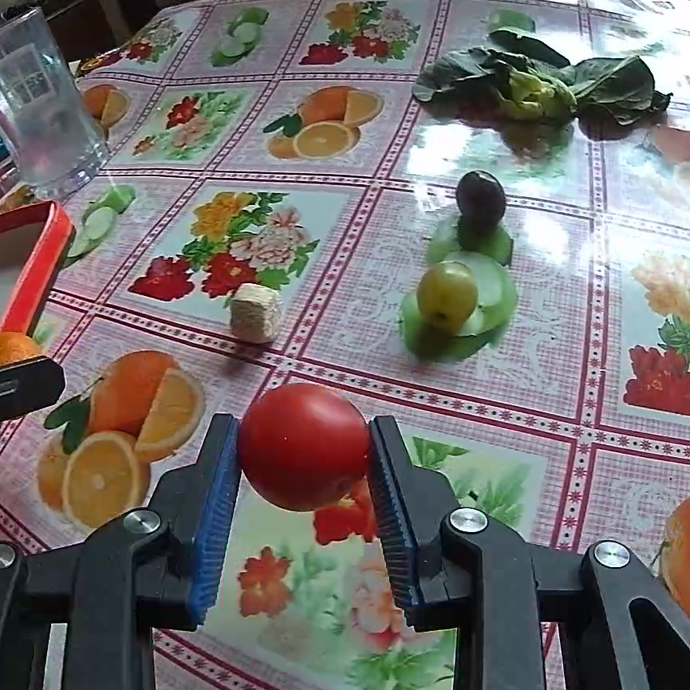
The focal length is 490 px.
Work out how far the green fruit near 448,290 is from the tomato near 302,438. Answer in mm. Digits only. 104
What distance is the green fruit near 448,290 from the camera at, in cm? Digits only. 18.6
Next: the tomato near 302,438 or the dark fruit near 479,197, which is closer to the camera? tomato
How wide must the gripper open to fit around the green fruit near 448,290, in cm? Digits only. 2.4
